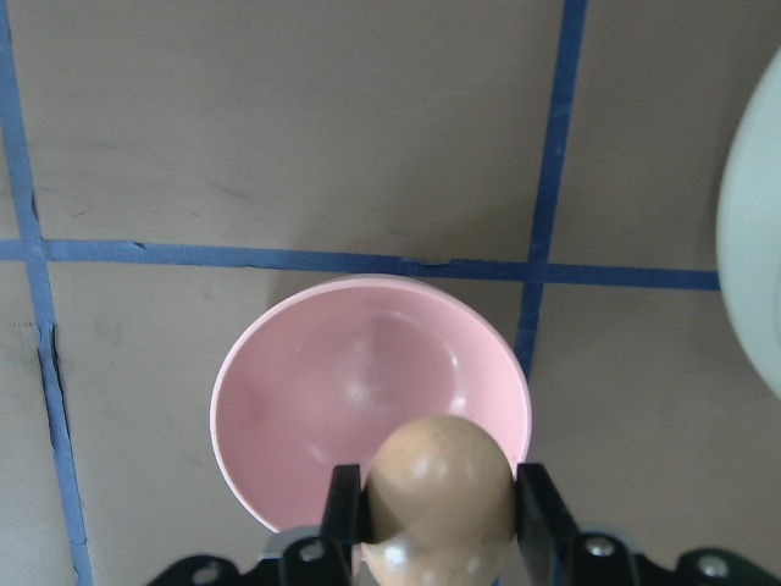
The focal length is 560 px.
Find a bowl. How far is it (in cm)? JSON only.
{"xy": [361, 354], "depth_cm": 27.4}
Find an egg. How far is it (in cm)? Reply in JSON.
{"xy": [441, 487], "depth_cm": 14.0}
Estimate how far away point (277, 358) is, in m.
0.258
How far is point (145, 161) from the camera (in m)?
0.251
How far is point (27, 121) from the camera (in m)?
0.245
